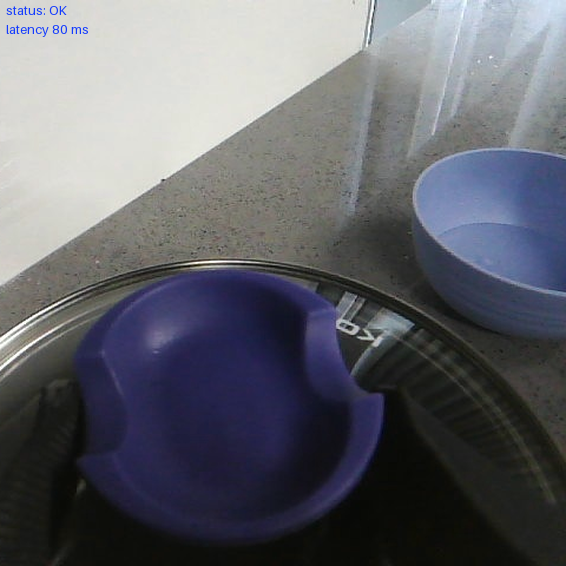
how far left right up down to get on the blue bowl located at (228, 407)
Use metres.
It needs 0.000 metres right and 0.004 metres up.
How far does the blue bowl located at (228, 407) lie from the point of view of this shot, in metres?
That's 0.115 metres.
